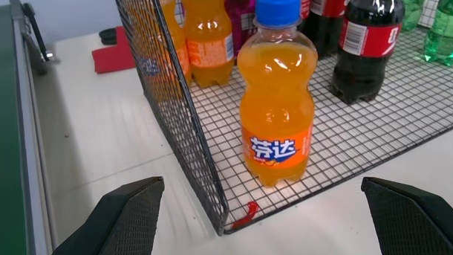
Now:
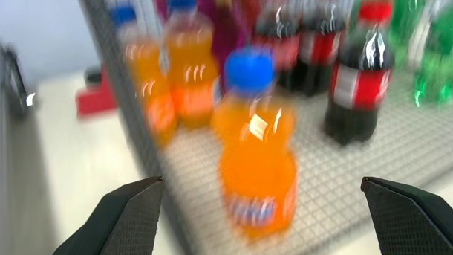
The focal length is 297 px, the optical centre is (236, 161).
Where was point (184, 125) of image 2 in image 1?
[199, 78]
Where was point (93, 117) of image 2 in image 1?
[110, 73]
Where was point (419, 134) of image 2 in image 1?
[426, 91]
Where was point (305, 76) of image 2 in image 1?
[317, 32]
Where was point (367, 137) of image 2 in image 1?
[375, 92]
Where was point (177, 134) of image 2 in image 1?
[193, 86]
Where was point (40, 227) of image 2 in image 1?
[67, 166]
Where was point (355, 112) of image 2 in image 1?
[364, 65]
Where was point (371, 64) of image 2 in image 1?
[382, 15]
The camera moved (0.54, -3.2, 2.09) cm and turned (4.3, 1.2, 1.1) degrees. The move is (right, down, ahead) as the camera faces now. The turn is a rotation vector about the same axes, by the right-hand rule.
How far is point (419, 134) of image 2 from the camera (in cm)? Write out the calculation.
Same point in image 1: (426, 91)
Lens distortion: small
Corrected for the turn = (426, 91) rotated by (-4.3, -1.2, -1.1) degrees = (413, 111)
Shift in y = 111 − 134 = -23 px
Pixels from centre = 111 − 161 = -50 px
Depth = (focal length × move down − pixels from centre × move ahead) / shift = (297 × (-3.2) − (-50) × 2.09) / (-23) = (-950.4 − (-104.5)) / (-23) = -845.9 / (-23) = 36.8 cm
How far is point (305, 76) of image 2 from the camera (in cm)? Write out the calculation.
Same point in image 1: (317, 32)
Lens distortion: small
Corrected for the turn = (317, 32) rotated by (-4.3, -1.2, -1.1) degrees = (306, 57)
Shift in y = 57 − 76 = -19 px
Pixels from centre = 57 − 161 = -104 px
Depth = (focal length × move down − pixels from centre × move ahead) / shift = (297 × (-3.2) − (-104) × 2.09) / (-19) = (-950.4 − (-217.36)) / (-19) = -733.04 / (-19) = 38.6 cm
